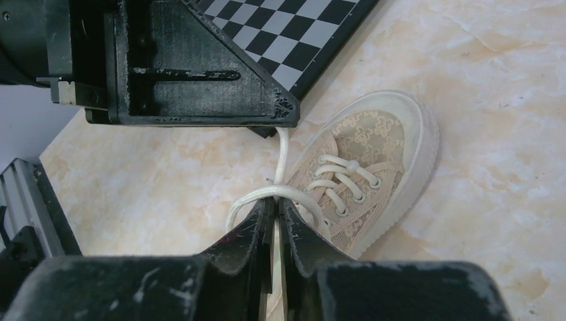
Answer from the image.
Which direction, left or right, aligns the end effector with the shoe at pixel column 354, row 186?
Right.

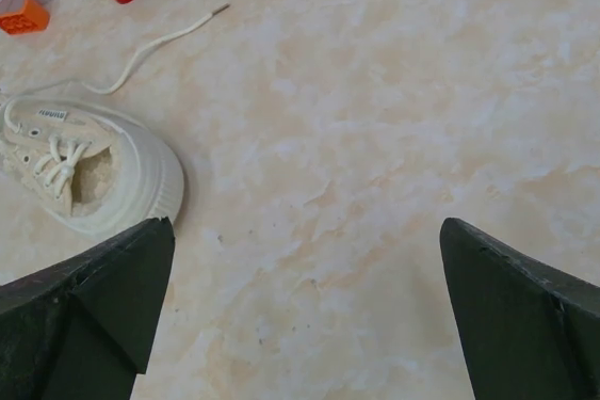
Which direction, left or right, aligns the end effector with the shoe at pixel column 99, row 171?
Left.

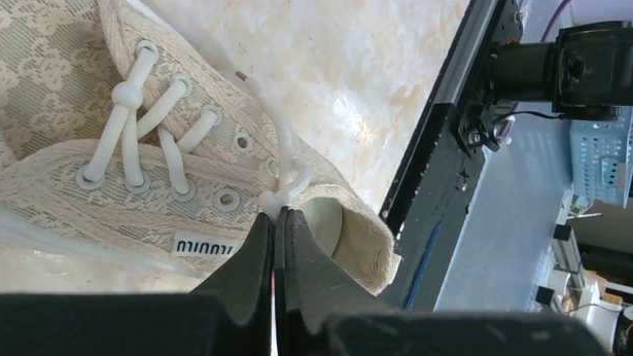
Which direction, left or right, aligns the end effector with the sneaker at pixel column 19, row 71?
Left.

